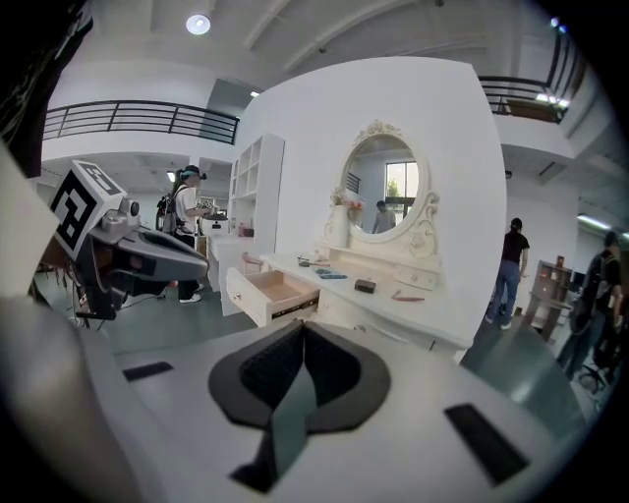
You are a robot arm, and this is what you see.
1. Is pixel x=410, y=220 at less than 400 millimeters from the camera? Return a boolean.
False
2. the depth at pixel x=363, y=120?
Roughly 730 millimeters from the viewpoint.
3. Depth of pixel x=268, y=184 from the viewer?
Looks like 1396 millimeters.
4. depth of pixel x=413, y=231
Close to 620 millimeters.
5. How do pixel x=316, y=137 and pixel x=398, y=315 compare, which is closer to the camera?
Pixel x=398, y=315 is closer.
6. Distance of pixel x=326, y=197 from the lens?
That's 1014 millimeters.
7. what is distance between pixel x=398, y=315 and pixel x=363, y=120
They're about 1084 millimeters apart.
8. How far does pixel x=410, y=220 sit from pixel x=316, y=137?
981 millimeters or so.
